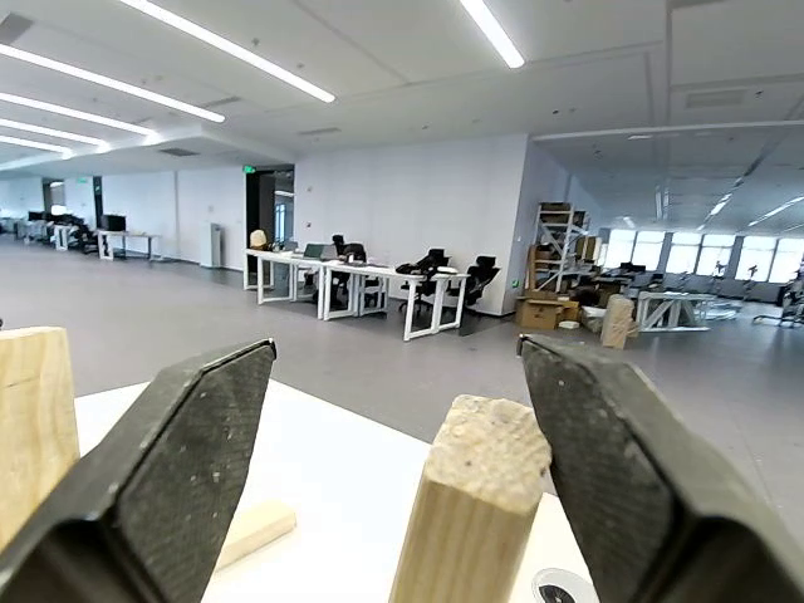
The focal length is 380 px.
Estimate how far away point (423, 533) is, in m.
0.080
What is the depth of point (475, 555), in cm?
7.6
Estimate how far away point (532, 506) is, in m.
0.072
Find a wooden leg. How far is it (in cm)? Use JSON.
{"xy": [479, 496], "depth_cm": 7.4}
